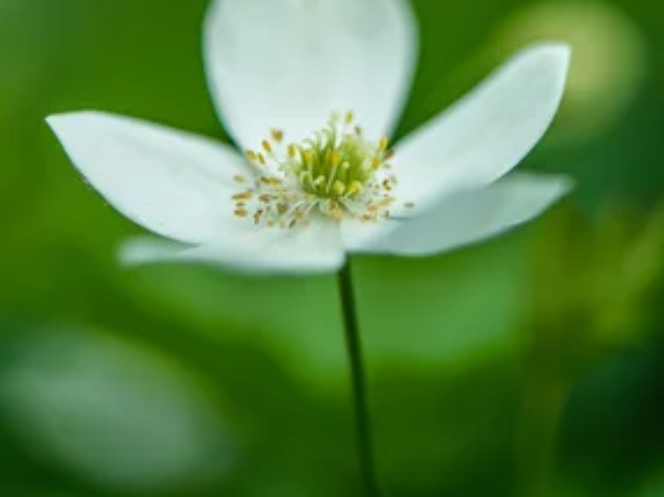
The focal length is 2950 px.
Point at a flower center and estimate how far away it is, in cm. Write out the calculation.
Position in the image: (318, 176)
Edges: (234, 193), (389, 167)
Span in pixels = sqrt((389 - 234)^2 + (193 - 167)^2) = 157 px
Physical span ≈ 1.2 cm
Depth = focal length * physical span / span in pixels = 2950 * 1.2 / 157 = 22.5 cm
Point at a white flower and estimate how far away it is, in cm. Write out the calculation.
Position in the image: (322, 125)
Edges: (63, 144), (554, 112)
Span in pixels = sqrt((554 - 63)^2 + (144 - 112)^2) = 492 px
Physical span ≈ 3.9 cm
Depth = focal length * physical span / span in pixels = 2950 * 3.9 / 492 = 23.4 cm
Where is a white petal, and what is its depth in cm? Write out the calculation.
Position in the image: (463, 218)
Edges: (350, 250), (570, 186)
Span in pixels = sqrt((570 - 350)^2 + (250 - 186)^2) = 229 px
Physical span ≈ 1.6 cm
Depth = focal length * physical span / span in pixels = 2950 * 1.6 / 229 = 20.6 cm
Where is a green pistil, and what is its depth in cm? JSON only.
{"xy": [334, 165], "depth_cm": 23.1}
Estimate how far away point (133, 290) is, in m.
0.279
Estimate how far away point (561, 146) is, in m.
0.289
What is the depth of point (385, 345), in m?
0.273
